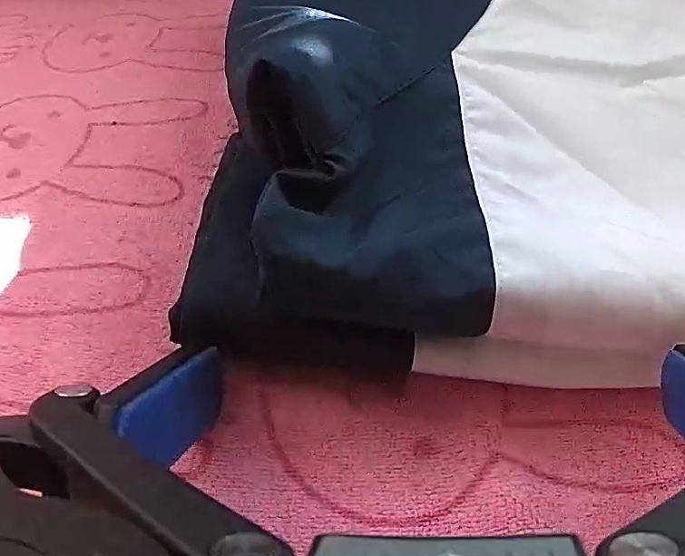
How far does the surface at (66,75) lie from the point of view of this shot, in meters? Depth: 0.280 meters.
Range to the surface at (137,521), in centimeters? The camera is 7.3 centimeters from the surface at (137,521).
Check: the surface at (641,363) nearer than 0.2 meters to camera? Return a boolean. true
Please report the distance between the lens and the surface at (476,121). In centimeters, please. The surface at (476,121) sits about 19.3 centimeters away.
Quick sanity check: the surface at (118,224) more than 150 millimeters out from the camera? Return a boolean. true
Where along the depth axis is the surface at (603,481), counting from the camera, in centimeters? Maybe 14.6 centimeters.
